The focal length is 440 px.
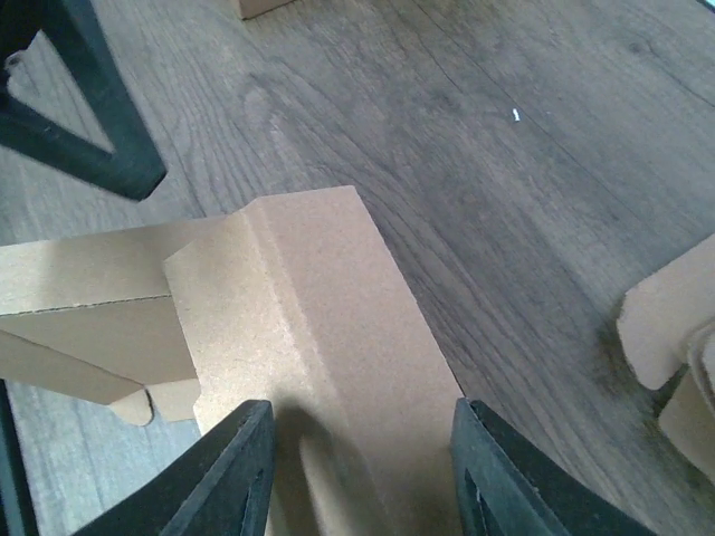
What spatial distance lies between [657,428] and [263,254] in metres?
0.300

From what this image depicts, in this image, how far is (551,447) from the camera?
11.04 inches

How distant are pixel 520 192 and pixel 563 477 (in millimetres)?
327

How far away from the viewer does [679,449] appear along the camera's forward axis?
10.34 inches

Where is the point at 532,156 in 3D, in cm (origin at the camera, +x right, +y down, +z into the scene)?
(15.1, -9.5, 36.9)

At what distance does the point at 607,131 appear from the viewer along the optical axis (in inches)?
14.78

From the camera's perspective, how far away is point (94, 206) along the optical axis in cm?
37.6

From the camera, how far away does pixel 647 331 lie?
0.297m

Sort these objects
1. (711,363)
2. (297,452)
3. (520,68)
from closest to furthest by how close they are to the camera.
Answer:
(297,452) → (711,363) → (520,68)

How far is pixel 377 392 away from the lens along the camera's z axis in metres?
0.096

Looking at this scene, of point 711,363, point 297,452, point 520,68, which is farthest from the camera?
point 520,68

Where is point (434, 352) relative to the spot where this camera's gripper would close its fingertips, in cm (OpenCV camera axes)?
(1.8, -1.4, 1.1)

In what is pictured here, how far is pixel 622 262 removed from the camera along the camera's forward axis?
12.87 inches

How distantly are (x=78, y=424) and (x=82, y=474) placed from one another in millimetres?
33

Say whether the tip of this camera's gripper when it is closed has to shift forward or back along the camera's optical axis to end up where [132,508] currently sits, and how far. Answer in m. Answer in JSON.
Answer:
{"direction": "back", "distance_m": 0.041}

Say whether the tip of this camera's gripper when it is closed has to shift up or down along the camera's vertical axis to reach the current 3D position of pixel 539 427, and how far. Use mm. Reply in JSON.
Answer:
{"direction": "down", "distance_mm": 71}

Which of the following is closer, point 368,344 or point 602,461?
point 368,344

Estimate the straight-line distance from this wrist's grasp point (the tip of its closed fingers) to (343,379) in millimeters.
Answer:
11

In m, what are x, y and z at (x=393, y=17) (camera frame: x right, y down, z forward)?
(0.040, -0.259, 0.446)

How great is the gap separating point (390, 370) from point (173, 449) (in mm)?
255

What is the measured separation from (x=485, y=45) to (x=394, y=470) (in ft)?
1.446

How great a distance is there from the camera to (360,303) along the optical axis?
10.8cm

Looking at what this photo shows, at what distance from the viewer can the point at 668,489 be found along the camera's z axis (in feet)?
0.876

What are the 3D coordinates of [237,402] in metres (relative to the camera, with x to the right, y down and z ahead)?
(-0.028, 0.032, 0.103)

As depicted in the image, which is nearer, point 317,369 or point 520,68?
point 317,369

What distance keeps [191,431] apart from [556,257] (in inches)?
11.62

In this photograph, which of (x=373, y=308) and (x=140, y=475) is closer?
(x=373, y=308)
